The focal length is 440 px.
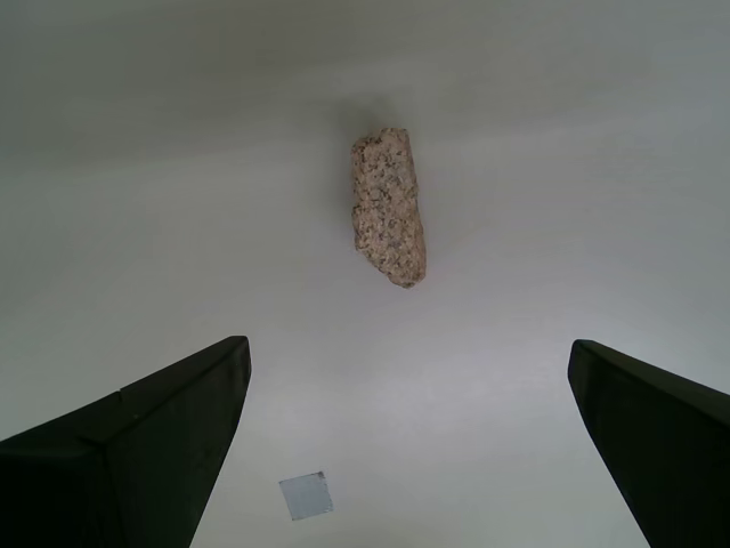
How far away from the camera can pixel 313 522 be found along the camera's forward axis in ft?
0.827

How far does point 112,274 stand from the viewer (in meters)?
0.212

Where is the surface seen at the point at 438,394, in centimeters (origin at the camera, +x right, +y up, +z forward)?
(3.5, -6.3, 23.7)

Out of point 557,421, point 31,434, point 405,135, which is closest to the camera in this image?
point 31,434

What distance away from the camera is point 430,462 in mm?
247

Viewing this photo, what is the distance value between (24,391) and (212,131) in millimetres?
163

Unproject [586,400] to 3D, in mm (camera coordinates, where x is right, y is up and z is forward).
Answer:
(48, -27, 98)

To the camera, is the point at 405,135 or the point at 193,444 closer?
the point at 193,444

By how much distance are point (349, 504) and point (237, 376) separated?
187 mm

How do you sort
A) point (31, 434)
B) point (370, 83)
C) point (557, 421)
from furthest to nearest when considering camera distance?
point (557, 421) > point (370, 83) > point (31, 434)

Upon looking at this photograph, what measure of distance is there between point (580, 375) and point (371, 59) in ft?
0.524

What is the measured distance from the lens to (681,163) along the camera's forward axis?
214mm

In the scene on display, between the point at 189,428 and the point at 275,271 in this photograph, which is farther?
the point at 275,271

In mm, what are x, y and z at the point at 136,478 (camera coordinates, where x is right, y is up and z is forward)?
(-35, -30, 64)

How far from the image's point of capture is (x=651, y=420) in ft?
0.259

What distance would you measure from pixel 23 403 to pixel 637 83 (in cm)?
33.9

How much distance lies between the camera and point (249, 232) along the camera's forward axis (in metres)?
0.212

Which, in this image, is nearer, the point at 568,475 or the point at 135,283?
the point at 135,283

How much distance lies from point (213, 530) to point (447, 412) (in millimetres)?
149

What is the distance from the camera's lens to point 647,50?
201mm

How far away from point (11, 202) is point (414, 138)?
0.614 ft

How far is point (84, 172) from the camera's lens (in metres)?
0.200

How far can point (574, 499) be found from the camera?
0.258 meters
